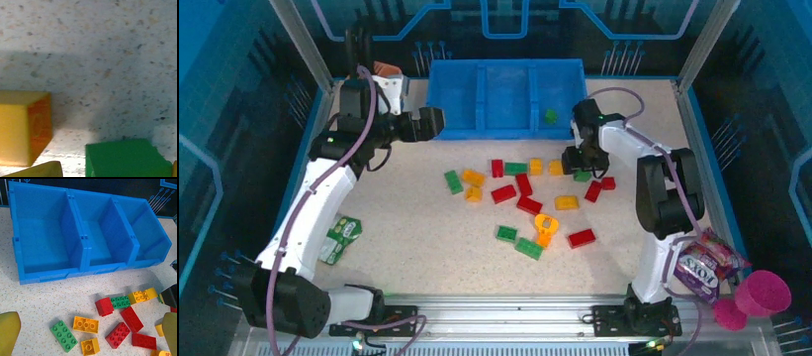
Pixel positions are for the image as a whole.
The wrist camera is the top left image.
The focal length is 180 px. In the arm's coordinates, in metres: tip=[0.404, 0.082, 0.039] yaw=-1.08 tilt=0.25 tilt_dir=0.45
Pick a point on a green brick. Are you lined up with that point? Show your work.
Green brick: pixel (125, 175)
Going straight down, the gripper lands at: (116, 170)
Error right in the image ≈ 0.004 m
Error up in the image ≈ 0.003 m
Image right, in the arm's axes = (cos(yaw), sin(yaw)) = (cos(-1.08), sin(-1.08)) = (0.471, -0.882)
Image up, in the arm's axes = (-sin(yaw), cos(yaw)) = (0.882, 0.471)
Move = error right × image right + error up × image up = 0.004 × (0.471, -0.882) + 0.003 × (0.882, 0.471) = (0.005, -0.002) m
Goal = tip + move = (0.404, 0.082) + (0.005, -0.002) = (0.409, 0.080) m
Distance to move = √(0.005² + (-0.002)²) = 0.005 m
Lined up (within 0.02 m)? 0.005 < 0.02, so yes
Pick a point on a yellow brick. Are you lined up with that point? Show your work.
Yellow brick: pixel (1, 126)
Going straight down, the gripper lands at: (116, 170)
Error right in the image ≈ -0.052 m
Error up in the image ≈ 0.026 m
Image right, in the arm's axes = (cos(yaw), sin(yaw)) = (cos(-1.08), sin(-1.08)) = (0.471, -0.882)
Image up, in the arm's axes = (-sin(yaw), cos(yaw)) = (0.882, 0.471)
Move = error right × image right + error up × image up = -0.052 × (0.471, -0.882) + 0.026 × (0.882, 0.471) = (-0.002, 0.058) m
Goal = tip + move = (0.404, 0.082) + (-0.002, 0.058) = (0.402, 0.140) m
Distance to move = √((-0.002)² + 0.058²) = 0.058 m
Lined up (within 0.02 m)? 0.058 ≥ 0.02, so no
